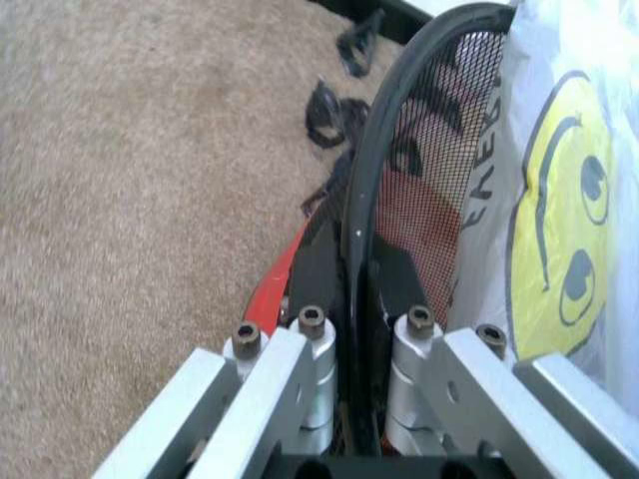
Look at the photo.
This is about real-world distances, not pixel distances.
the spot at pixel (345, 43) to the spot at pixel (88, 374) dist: 42 centimetres
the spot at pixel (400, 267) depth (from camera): 11 centimetres
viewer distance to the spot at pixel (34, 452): 27 centimetres
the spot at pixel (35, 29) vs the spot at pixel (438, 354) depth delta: 24 centimetres
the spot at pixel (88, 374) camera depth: 29 centimetres
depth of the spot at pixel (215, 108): 37 centimetres
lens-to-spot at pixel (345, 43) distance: 45 centimetres
